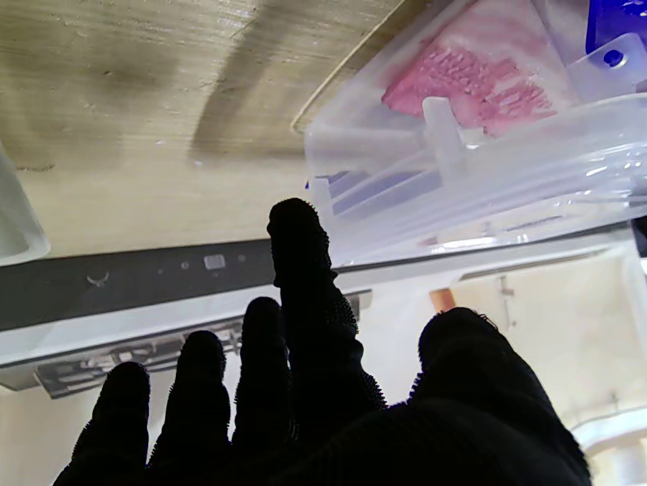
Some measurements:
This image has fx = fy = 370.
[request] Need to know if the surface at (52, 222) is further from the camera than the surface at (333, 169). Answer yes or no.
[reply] Yes.
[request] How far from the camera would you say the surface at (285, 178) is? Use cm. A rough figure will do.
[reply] 27 cm.
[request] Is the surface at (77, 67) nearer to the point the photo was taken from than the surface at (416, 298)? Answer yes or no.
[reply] Yes.
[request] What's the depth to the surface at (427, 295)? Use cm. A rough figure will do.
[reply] 65 cm.
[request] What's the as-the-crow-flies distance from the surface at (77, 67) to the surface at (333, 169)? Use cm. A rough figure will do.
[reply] 11 cm.
